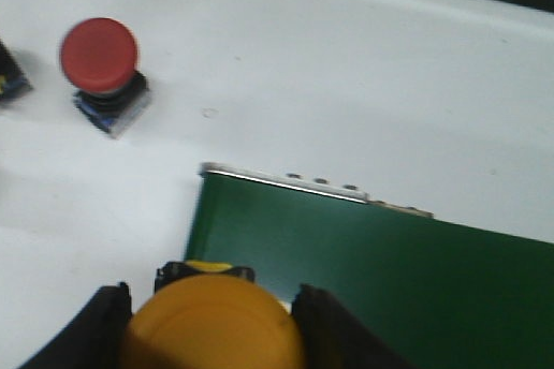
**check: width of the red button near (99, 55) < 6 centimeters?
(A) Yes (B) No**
(A) Yes

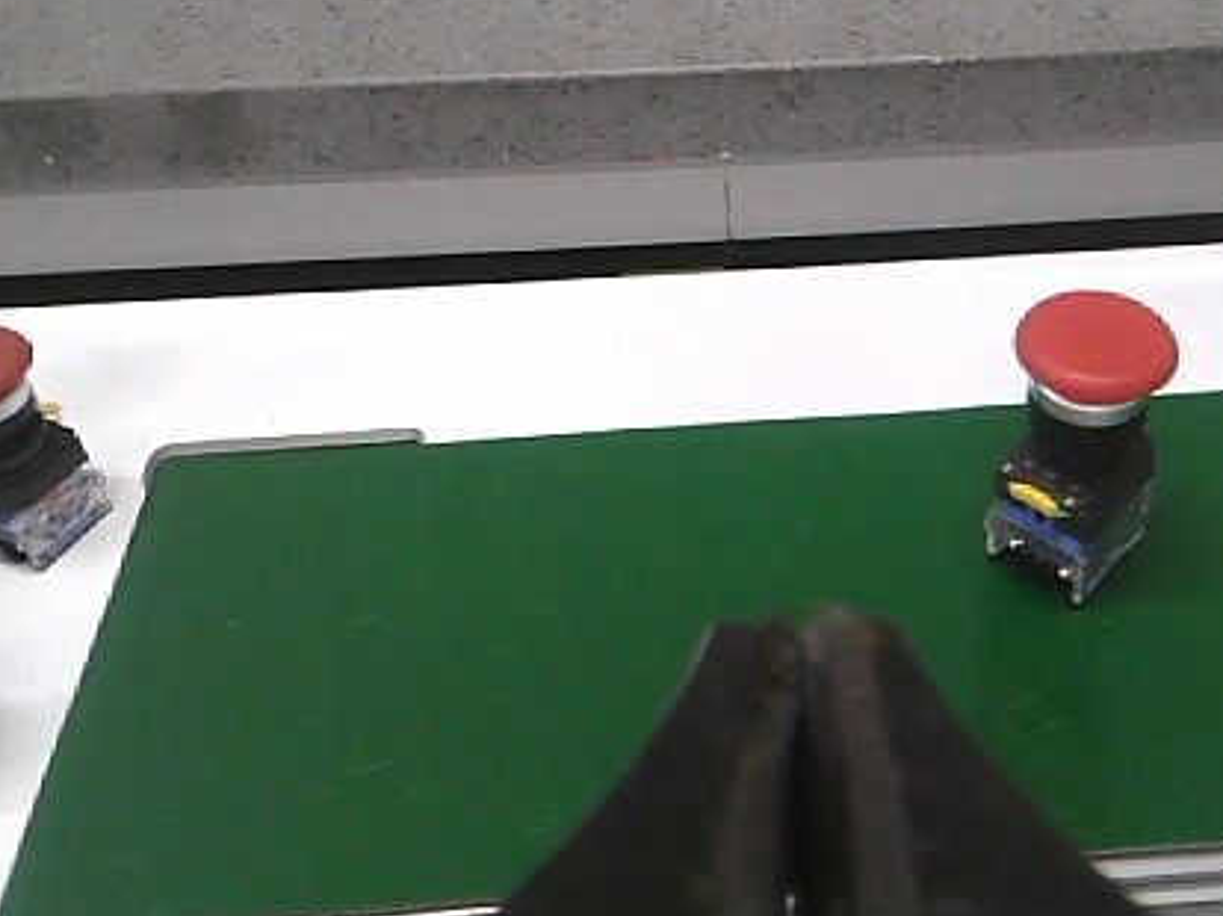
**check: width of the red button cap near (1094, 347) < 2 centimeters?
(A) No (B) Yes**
(A) No

